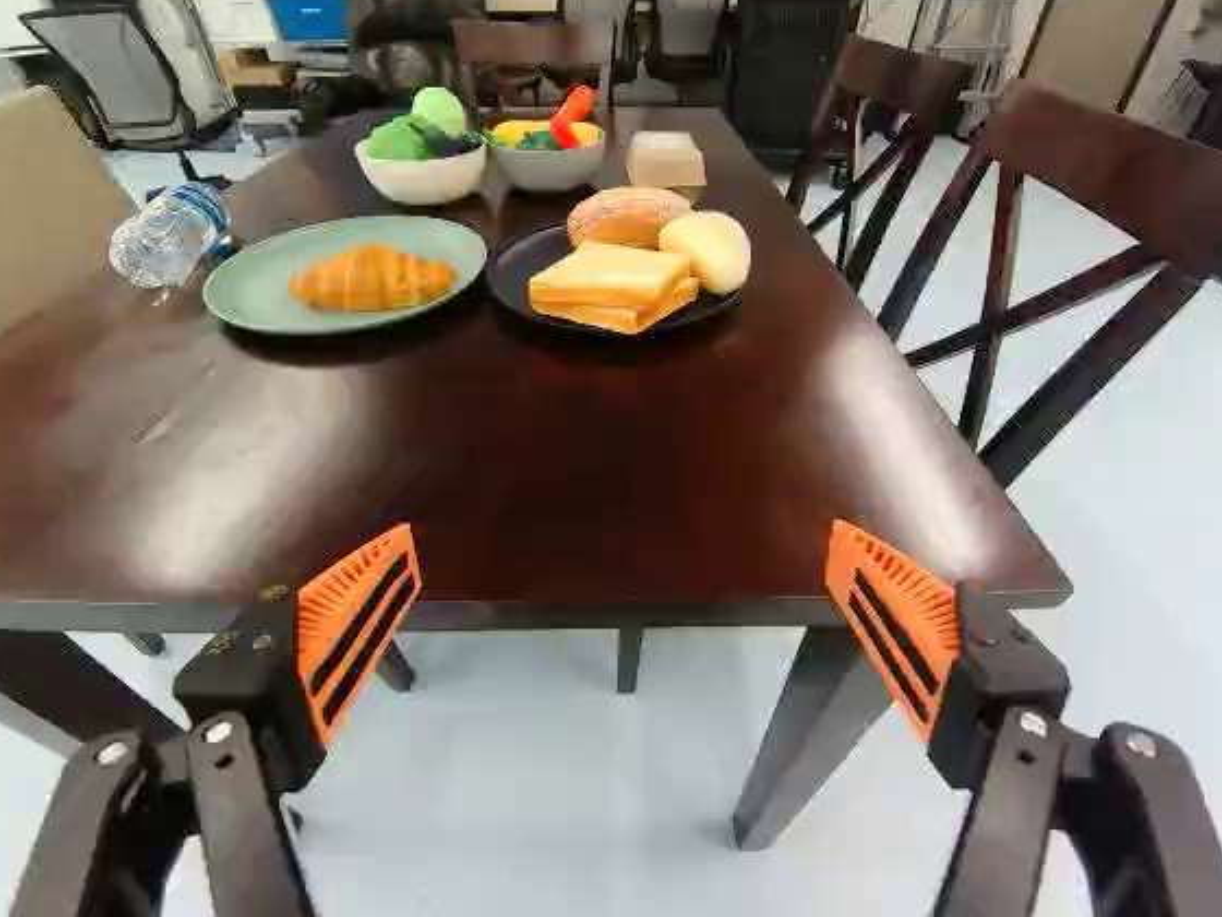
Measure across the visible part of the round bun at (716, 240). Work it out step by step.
Actual size ≈ 6.1 cm
Opposite edges: (692, 266), (736, 220)
Apparent size = sqrt((736 - 692)^2 + (266 - 220)^2) = 64 px
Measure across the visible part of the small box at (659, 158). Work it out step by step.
Actual size ≈ 9.8 cm
Opposite edges: (630, 151), (704, 170)
Apparent size = sqrt((704 - 630)^2 + (170 - 151)^2) = 76 px
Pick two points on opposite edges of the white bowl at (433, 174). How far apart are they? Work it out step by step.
Actual size ≈ 13.6 cm
Opposite edges: (367, 174), (481, 174)
Apparent size = 481 - 367 = 114 px
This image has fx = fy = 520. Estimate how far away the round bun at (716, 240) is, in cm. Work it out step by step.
Distance = focal length * actual size / apparent size = 520 * 6.1 / 64 = 49.6 cm
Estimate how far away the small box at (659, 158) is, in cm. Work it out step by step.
Distance = focal length * actual size / apparent size = 520 * 9.8 / 76 = 67.1 cm
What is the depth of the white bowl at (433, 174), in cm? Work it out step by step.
Distance = focal length * actual size / apparent size = 520 * 13.6 / 114 = 62.0 cm
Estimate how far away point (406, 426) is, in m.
0.356
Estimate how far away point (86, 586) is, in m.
0.260
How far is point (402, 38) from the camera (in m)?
2.511
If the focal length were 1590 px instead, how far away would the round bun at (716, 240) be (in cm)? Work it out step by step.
Distance = focal length * actual size / apparent size = 1590 * 6.1 / 64 = 151.5 cm
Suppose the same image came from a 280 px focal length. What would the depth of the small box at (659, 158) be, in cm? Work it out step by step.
Distance = focal length * actual size / apparent size = 280 * 9.8 / 76 = 36.1 cm
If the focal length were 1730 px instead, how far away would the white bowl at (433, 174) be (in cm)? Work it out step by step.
Distance = focal length * actual size / apparent size = 1730 * 13.6 / 114 = 206.4 cm
